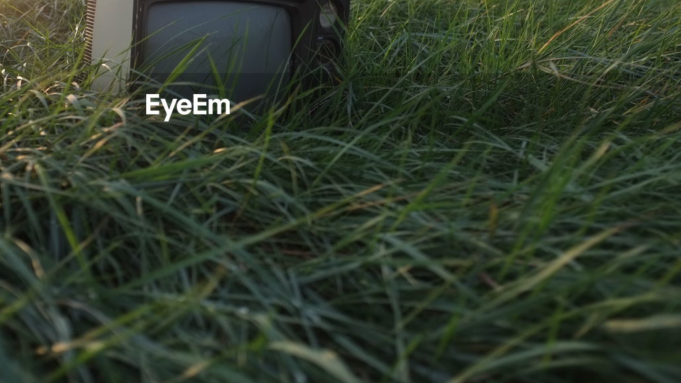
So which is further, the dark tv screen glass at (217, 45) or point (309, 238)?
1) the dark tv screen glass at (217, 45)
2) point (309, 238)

1

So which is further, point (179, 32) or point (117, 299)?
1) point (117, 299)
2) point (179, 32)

2

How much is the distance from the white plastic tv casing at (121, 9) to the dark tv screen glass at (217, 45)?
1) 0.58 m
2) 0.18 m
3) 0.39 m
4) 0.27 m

2

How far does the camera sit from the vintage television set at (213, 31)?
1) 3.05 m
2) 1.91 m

2

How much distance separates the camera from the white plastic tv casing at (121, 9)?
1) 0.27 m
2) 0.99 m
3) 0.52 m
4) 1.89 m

4

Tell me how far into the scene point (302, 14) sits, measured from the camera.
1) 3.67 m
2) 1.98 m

2

